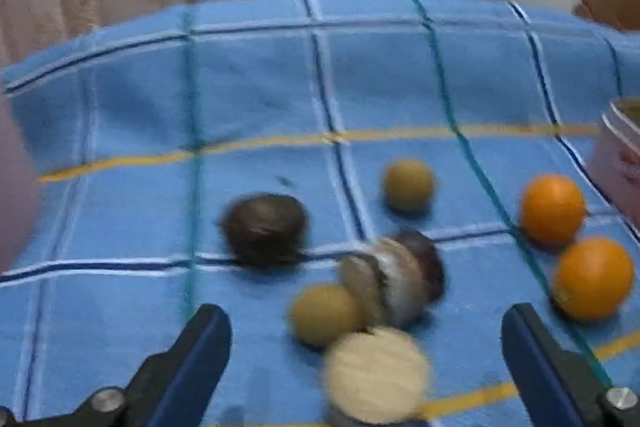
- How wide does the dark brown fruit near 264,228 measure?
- 3.5 cm
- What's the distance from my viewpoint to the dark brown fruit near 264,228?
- 17.4 cm
